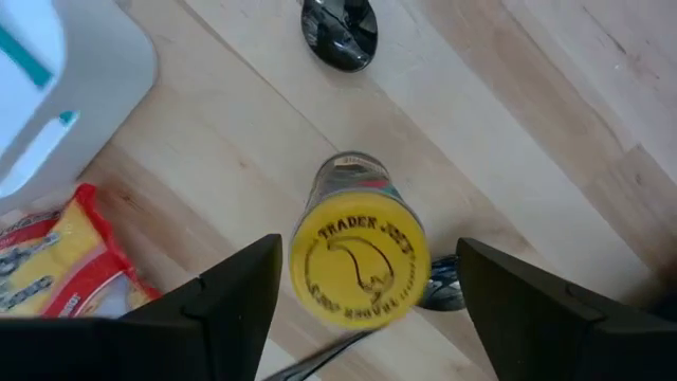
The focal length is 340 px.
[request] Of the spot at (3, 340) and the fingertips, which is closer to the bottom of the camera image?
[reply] The spot at (3, 340)
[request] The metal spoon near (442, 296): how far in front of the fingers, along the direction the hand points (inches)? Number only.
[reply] 3
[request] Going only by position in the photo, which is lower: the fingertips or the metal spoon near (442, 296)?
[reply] The metal spoon near (442, 296)
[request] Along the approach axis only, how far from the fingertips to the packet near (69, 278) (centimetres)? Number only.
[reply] 8
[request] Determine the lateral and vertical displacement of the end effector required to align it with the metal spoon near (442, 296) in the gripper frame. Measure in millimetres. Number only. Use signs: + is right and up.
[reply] 57, -87
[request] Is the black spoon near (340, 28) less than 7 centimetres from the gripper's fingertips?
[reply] No
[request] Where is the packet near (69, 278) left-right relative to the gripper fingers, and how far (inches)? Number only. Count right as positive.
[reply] -7
